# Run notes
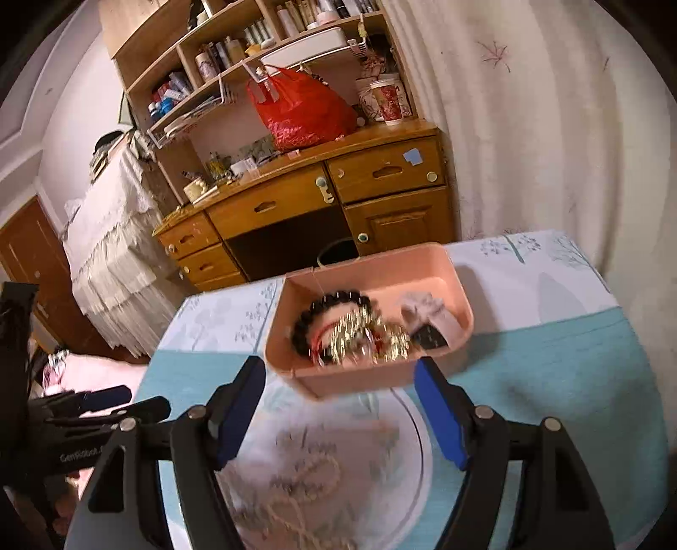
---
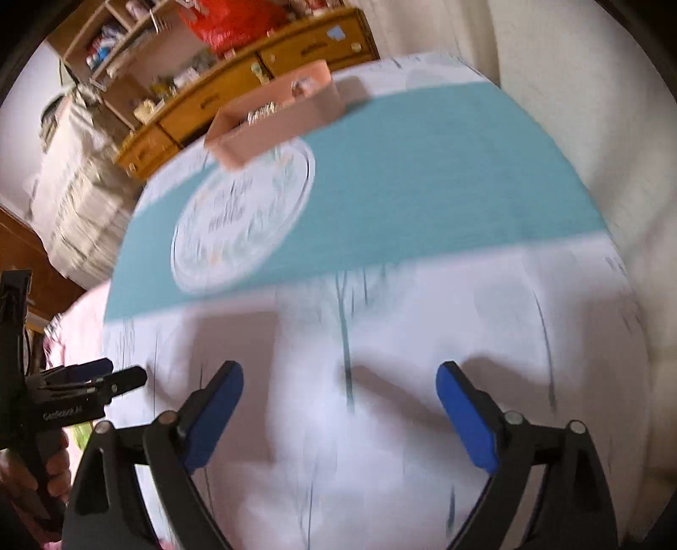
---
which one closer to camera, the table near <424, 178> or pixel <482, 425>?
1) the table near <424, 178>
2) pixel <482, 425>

2) pixel <482, 425>

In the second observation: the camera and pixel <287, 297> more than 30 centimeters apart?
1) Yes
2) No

2) No

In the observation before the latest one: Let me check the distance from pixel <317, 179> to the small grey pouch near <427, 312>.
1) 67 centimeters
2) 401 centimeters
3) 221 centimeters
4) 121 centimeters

1) 67 centimeters

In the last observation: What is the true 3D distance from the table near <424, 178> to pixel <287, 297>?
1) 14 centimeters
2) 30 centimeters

1) 14 centimeters

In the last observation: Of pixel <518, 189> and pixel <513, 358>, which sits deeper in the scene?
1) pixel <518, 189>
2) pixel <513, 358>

1) pixel <518, 189>

